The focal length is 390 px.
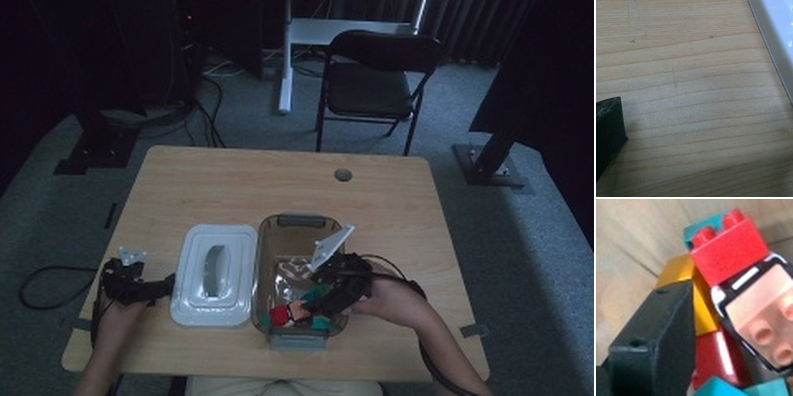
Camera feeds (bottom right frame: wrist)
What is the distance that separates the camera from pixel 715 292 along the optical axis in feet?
0.593

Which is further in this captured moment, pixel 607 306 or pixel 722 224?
pixel 607 306

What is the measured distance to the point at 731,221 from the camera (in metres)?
0.173

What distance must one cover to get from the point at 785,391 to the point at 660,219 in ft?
0.450

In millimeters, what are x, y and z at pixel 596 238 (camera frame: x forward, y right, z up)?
(155, -37, 23)

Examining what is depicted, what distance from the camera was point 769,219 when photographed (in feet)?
0.776

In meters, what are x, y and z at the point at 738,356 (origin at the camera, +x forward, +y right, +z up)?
(0.190, 0.022, -0.029)

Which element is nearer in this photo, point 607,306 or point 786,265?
point 786,265

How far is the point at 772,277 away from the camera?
0.165 metres

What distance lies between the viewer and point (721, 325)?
7.47 inches

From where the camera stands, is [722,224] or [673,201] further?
[673,201]

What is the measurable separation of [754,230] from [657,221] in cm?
9.9

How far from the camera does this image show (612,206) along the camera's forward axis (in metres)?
0.168

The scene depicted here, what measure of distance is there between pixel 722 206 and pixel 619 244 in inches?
3.73

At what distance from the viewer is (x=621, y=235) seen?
176mm

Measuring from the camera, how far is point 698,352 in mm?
192

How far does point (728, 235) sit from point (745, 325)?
4.1 centimetres

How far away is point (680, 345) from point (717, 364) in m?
0.100

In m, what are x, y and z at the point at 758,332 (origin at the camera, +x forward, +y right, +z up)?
(0.160, 0.027, -0.015)

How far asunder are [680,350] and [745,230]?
9.4 cm

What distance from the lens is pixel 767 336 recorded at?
0.160 metres
